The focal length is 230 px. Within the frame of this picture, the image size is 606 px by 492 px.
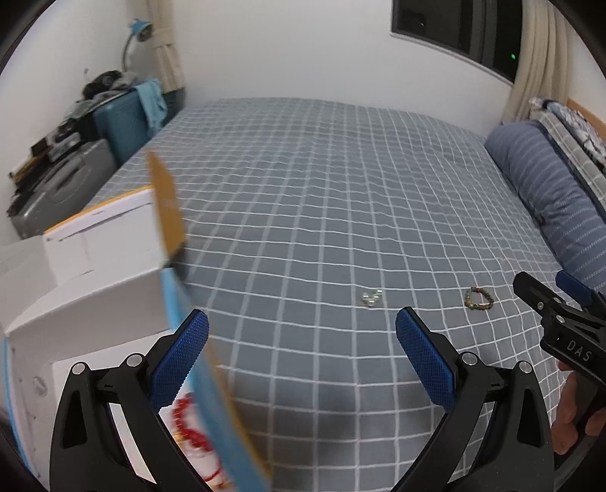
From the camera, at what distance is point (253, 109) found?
0.812 m

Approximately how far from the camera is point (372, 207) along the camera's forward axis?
47.4 cm

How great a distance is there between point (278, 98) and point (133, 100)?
0.625 metres

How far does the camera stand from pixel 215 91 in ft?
2.868

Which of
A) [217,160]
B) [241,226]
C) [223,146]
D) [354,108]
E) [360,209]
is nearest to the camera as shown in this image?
[241,226]

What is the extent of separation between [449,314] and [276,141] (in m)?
0.667

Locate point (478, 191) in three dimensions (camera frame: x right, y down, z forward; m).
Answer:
(0.569, -0.183, 0.575)

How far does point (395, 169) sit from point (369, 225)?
0.287 meters

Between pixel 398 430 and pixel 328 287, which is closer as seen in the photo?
pixel 398 430

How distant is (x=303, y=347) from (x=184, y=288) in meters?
0.192

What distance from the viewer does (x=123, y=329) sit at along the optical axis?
0.721 ft

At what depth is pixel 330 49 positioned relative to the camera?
2.328ft

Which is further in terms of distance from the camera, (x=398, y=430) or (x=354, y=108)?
(x=354, y=108)

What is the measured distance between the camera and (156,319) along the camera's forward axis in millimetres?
238

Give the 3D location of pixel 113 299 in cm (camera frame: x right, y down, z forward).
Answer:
(-19.8, 5.4, 18.1)

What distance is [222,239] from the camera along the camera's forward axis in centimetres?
39.4

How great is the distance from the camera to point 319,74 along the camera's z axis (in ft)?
2.624
